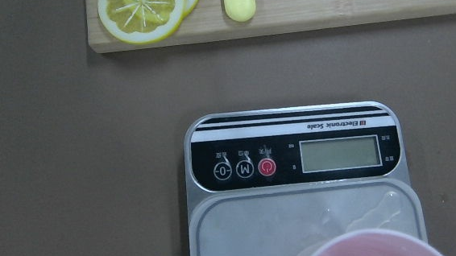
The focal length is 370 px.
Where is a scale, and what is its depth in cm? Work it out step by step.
Pixel: (283, 180)
Edges: (189, 216), (417, 197)
Apparent span = √((417 − 189)² + (216 − 197)²) = 229 px
Actual span ≈ 14.1 cm
Depth = focal length × actual span / apparent span = 370 × 14.1 / 229 = 22.8 cm
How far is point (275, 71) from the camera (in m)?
0.282
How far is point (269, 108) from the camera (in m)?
0.276
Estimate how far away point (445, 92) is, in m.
0.290
